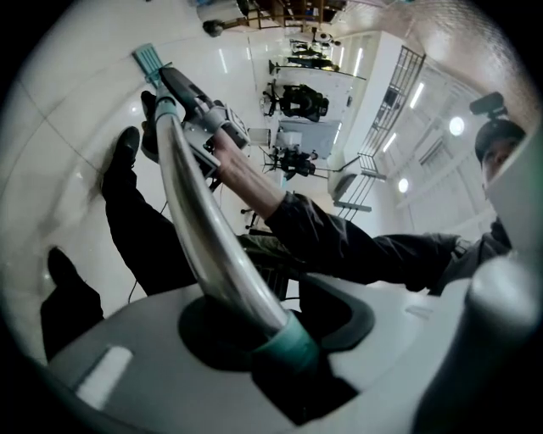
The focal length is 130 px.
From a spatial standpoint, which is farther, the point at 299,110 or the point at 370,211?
the point at 370,211

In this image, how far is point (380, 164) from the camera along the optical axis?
4194mm

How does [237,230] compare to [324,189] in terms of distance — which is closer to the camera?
[237,230]

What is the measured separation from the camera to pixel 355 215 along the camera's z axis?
11.598ft

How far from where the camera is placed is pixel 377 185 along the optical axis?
393.5 centimetres

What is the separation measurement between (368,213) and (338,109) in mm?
3169

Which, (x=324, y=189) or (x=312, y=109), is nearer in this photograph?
(x=312, y=109)

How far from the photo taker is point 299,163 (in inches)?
113.78

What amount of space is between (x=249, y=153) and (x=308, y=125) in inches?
95.96

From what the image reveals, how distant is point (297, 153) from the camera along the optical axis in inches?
114.72

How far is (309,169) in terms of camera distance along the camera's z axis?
9.675 feet

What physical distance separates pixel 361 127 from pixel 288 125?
8.531 feet

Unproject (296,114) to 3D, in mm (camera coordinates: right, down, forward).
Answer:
(423, -1780, 1861)

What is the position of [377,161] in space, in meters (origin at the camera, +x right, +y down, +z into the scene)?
(4.441, -2.296, 4.233)

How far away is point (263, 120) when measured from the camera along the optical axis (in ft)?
6.622

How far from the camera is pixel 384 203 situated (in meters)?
3.655

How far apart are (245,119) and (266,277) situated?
2.625m

